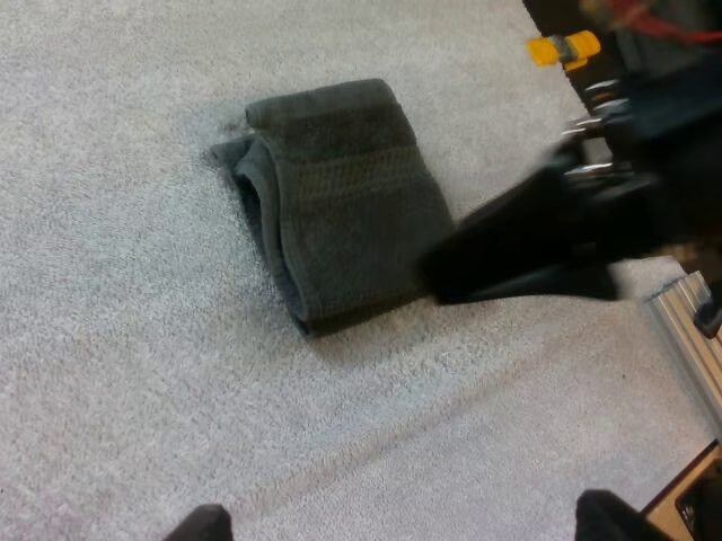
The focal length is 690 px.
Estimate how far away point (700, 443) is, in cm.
51.4
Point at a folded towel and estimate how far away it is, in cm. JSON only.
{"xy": [340, 215], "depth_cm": 37.5}
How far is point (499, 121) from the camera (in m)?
0.522
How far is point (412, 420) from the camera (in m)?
0.378
